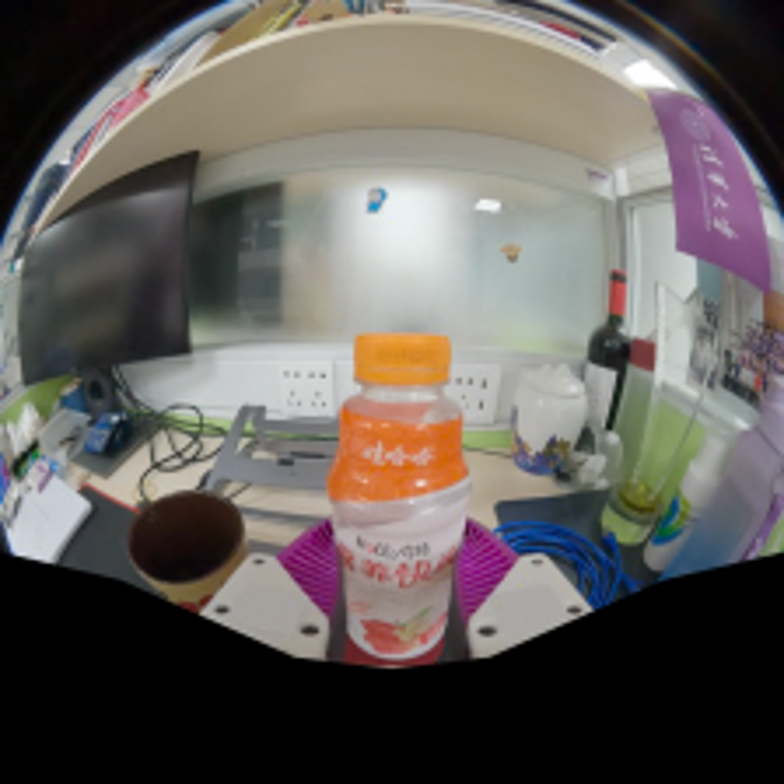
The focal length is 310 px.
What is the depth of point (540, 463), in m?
0.36
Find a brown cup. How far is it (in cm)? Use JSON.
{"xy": [183, 544], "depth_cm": 17.3}
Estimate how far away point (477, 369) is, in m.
0.41
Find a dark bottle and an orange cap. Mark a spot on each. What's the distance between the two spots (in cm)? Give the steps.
Dark bottle: pixel (607, 369), depth ≈ 34.0 cm
Orange cap: pixel (404, 358), depth ≈ 9.4 cm
Gap in the image plane ≈ 28.7 cm
Depth gap = 34.0 − 9.4 = 24.6 cm
Distance = √(gap in the image plane² + depth gap²) = √(28.7² + 24.6²) = 37.8 cm
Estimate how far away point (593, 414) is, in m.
0.38
